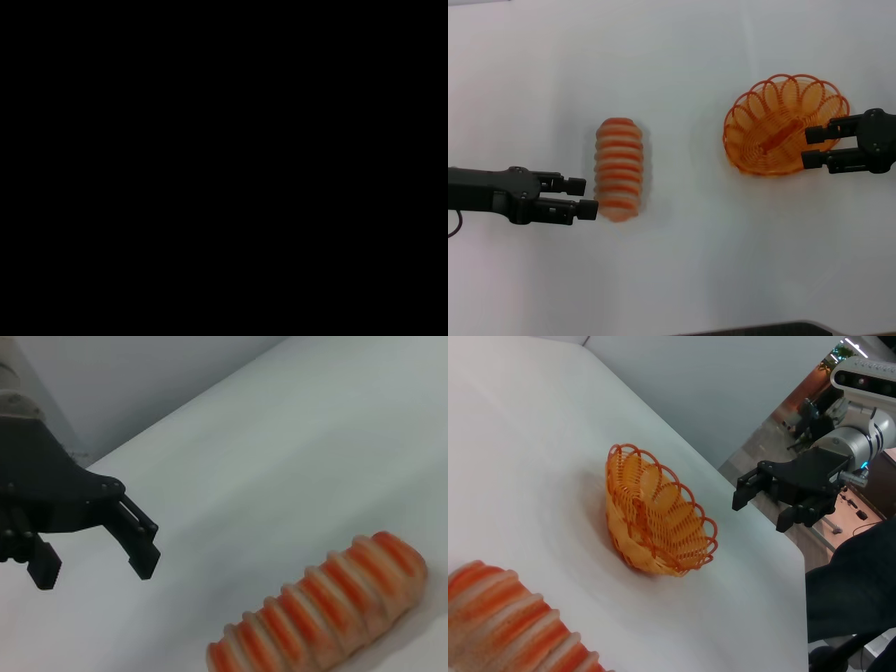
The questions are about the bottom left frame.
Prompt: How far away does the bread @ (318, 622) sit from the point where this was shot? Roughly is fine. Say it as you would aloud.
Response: Sixteen inches.

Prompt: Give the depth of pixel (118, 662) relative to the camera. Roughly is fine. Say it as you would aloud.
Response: Twenty-one inches.

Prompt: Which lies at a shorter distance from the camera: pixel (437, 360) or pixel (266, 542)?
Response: Pixel (266, 542).

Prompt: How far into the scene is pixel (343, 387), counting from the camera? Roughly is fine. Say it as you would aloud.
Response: Thirty inches.

